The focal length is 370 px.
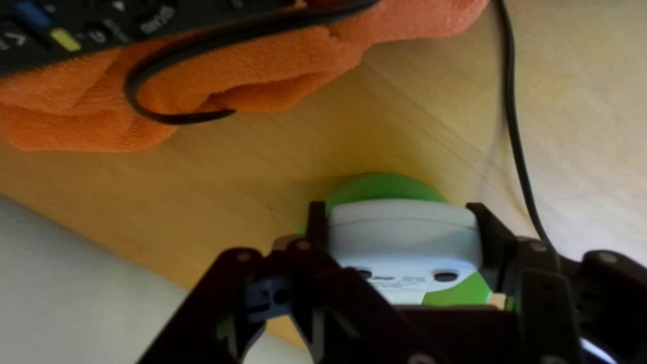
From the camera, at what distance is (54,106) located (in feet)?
0.465

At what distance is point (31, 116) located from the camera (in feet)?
0.508

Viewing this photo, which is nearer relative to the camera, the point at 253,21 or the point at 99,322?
the point at 253,21

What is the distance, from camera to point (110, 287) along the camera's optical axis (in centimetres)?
26.7

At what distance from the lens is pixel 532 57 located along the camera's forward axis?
0.633 ft

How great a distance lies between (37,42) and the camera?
11.5 cm

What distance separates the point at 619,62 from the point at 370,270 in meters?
0.171

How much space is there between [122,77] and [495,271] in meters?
0.159

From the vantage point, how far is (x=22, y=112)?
153 mm

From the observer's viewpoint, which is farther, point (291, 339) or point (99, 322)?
point (291, 339)

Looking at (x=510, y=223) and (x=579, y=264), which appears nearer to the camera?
(x=579, y=264)

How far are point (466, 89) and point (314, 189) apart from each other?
10.7 centimetres

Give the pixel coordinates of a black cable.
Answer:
[512,111]

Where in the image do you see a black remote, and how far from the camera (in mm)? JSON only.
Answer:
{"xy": [151, 26], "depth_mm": 115}

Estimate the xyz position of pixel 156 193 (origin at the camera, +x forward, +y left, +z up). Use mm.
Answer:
(247, 113, -7)

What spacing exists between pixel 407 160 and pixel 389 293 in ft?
0.277

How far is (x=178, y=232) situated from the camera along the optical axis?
10.30 inches

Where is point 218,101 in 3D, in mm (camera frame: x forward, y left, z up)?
(179, 52, 39)

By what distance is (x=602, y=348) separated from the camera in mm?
110
